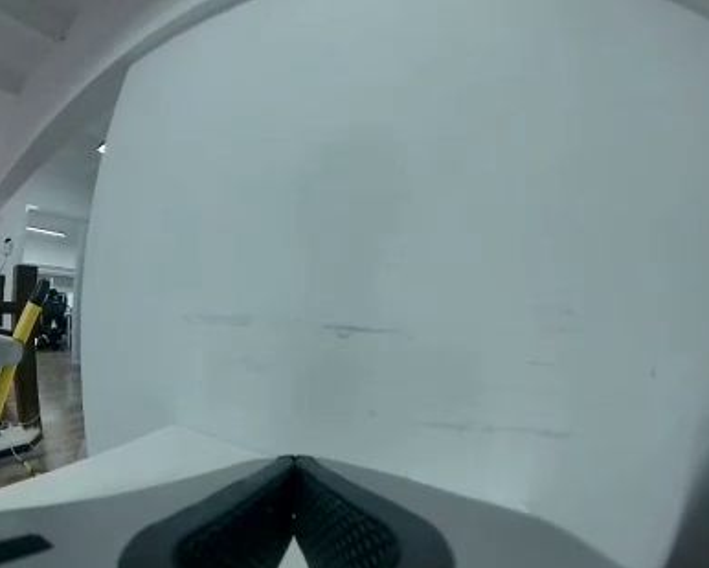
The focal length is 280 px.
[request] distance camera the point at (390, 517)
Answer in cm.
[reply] ~6.0 cm
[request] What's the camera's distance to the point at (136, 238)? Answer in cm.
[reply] ~68.3 cm
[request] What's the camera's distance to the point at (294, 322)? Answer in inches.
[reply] ~21.1 in
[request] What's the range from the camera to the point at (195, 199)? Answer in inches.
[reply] ~25.2 in
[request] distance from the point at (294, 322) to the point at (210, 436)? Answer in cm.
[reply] ~36.3 cm
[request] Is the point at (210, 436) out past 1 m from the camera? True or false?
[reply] false
